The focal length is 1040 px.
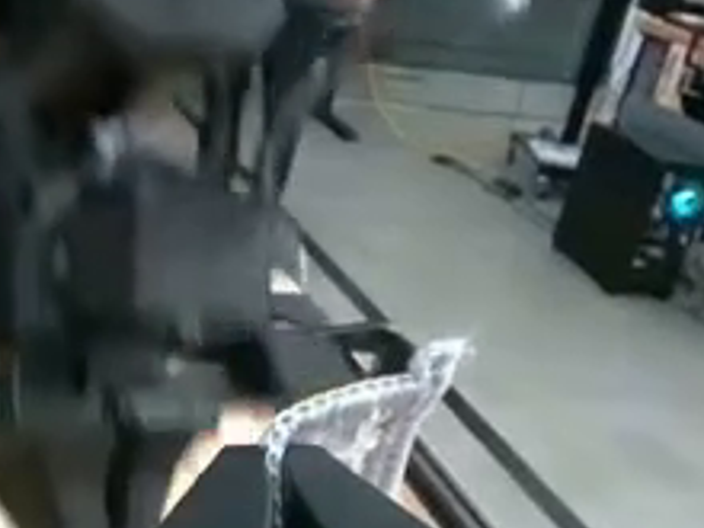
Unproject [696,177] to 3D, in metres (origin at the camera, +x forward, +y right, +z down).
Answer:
(3.630, 1.101, -0.276)

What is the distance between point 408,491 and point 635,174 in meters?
3.19

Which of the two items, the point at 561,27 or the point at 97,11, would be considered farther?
the point at 561,27

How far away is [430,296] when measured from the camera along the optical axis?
3.30 metres

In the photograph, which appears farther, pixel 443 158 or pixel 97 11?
pixel 443 158

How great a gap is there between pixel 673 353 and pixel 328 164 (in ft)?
5.36

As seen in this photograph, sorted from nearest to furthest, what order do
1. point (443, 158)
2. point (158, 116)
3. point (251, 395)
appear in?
point (158, 116), point (251, 395), point (443, 158)

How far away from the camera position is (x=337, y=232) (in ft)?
12.02

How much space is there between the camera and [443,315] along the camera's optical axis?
318.2 centimetres

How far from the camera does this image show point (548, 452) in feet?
8.36

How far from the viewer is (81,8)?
27.0 centimetres

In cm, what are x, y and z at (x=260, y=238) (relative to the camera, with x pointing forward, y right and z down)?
(29.9, -2.7, -0.7)

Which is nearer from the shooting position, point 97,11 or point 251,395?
point 97,11

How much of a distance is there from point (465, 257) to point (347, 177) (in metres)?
0.74

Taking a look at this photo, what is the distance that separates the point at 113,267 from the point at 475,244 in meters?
3.60

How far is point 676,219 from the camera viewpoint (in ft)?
12.03

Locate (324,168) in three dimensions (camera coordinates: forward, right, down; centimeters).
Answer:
(431.1, -12.6, -38.8)

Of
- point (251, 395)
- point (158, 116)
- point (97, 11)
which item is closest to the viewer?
point (97, 11)

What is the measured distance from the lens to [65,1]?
0.893 ft

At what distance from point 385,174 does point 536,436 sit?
78.37 inches

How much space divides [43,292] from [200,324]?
0.05 meters

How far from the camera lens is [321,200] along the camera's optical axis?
3.93 m

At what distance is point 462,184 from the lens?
455.9 cm
